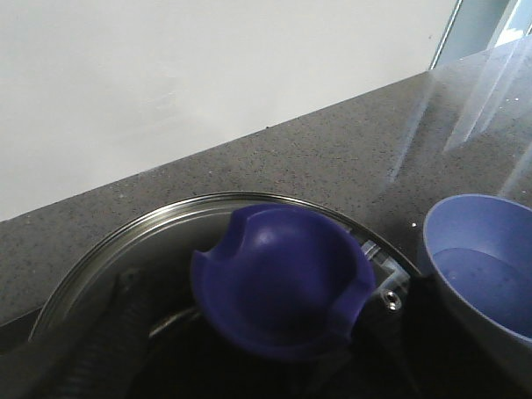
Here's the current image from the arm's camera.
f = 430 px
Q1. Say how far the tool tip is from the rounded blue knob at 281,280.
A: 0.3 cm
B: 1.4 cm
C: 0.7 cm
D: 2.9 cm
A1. D

